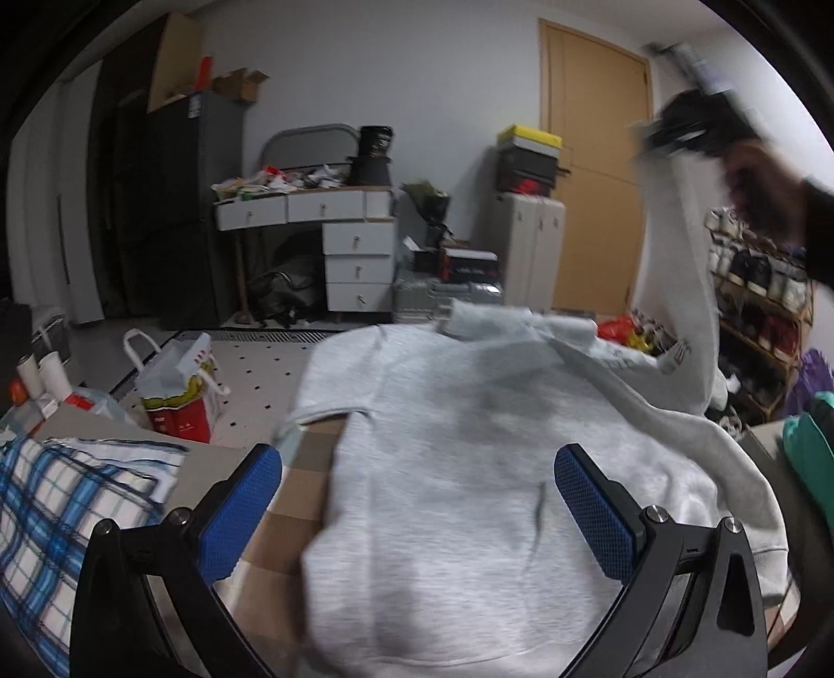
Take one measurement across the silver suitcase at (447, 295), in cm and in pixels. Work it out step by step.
True size ≈ 45.5 cm
Endpoints: (393, 295), (502, 295)
Size in the image = 502 − 393 = 109 px
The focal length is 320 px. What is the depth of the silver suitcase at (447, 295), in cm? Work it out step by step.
Distance from the camera = focal length × true size ÷ size in the image = 320 × 45.5 ÷ 109 = 133.6 cm
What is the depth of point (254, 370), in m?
1.219
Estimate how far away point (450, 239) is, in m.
1.667
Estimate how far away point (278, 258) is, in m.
1.783
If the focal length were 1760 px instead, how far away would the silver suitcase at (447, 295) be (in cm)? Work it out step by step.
Distance from the camera = focal length × true size ÷ size in the image = 1760 × 45.5 ÷ 109 = 734.7 cm
